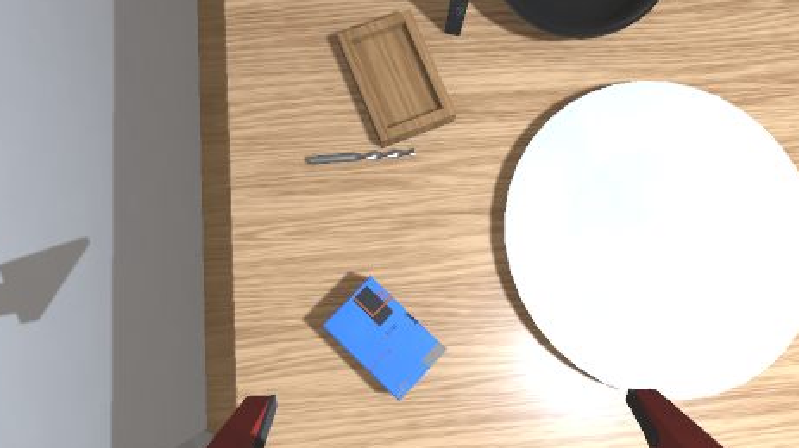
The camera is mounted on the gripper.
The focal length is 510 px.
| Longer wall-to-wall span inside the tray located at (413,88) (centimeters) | 8 cm |
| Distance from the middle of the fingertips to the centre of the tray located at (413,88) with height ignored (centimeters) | 22 cm |
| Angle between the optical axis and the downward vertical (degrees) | 10° |
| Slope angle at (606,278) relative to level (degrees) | 0° |
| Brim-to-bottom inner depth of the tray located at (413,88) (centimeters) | 1 cm |
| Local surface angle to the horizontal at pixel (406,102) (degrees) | 0° |
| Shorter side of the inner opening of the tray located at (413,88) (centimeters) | 5 cm |
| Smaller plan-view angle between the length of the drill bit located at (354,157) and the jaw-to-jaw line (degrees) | 5° |
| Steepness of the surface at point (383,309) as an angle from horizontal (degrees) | 0° |
